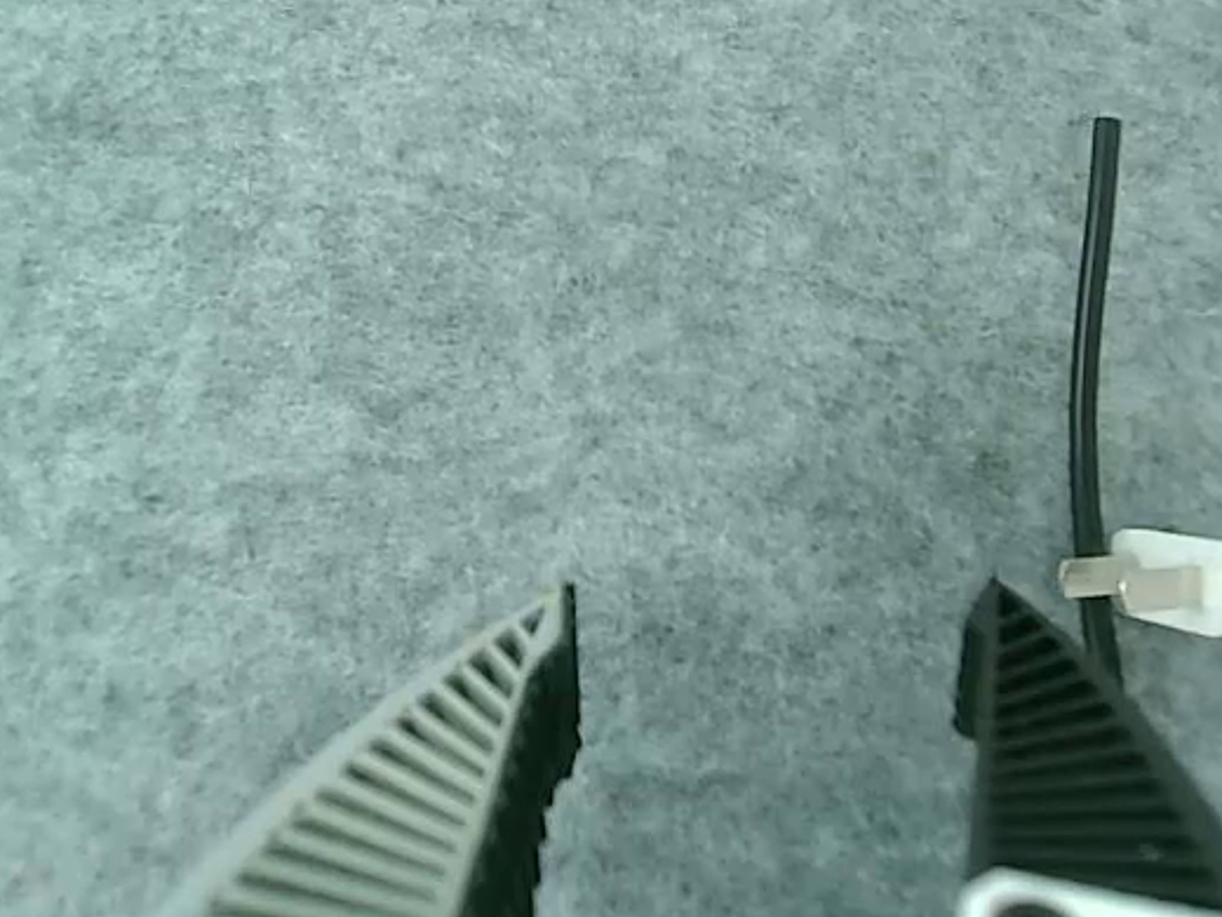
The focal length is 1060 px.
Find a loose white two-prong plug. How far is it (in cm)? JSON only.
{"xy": [1206, 584], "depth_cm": 16.6}
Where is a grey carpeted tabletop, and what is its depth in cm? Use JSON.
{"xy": [527, 219], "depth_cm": 20.6}
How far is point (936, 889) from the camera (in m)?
0.16
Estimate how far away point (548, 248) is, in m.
0.20
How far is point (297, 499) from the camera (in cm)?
17.5
